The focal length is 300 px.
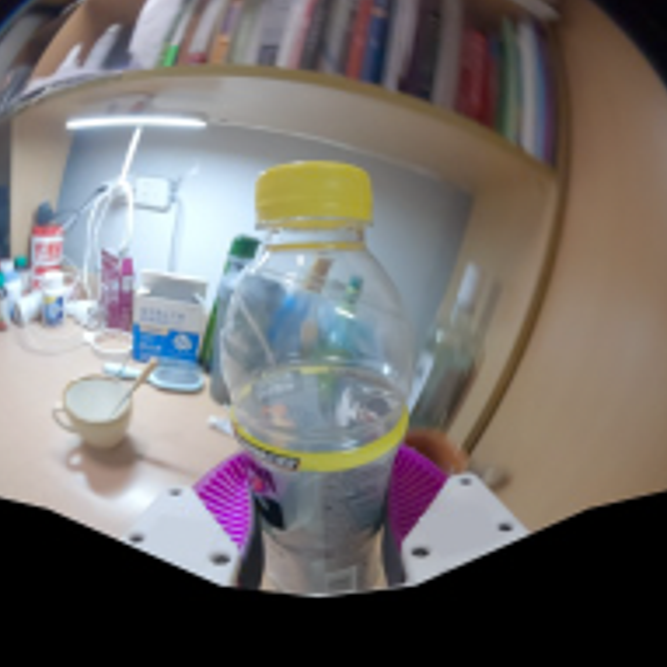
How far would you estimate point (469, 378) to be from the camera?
43.3cm

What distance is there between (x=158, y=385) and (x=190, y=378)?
59 millimetres

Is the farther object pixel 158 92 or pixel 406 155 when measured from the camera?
pixel 406 155

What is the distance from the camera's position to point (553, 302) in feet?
0.990

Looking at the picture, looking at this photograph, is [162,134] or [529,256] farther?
[162,134]

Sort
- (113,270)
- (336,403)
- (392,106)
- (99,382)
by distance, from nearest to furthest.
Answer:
(336,403), (392,106), (99,382), (113,270)

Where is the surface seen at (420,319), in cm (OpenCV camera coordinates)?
(21.7, -3.3, 73.6)

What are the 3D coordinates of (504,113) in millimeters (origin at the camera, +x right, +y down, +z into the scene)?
(244, -299, 283)

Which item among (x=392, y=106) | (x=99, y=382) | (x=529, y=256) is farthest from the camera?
(x=529, y=256)

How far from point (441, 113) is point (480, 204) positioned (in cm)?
30.7

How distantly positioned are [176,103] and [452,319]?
1.793 ft

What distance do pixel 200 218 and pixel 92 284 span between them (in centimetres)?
31.6

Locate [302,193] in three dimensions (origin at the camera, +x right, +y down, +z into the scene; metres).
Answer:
(-0.008, -0.035, 0.071)

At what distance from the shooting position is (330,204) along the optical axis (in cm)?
7.2

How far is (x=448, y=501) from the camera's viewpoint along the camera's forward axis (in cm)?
8.4

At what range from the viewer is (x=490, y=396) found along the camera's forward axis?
368mm

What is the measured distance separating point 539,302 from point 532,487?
227 mm

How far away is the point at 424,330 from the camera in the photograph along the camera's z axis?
745 millimetres

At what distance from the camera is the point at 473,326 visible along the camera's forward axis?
1.511ft

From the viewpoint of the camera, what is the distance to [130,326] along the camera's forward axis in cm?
54.0

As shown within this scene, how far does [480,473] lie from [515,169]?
1.347ft

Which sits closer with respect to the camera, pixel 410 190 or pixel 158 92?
pixel 158 92

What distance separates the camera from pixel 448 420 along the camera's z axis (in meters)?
0.455
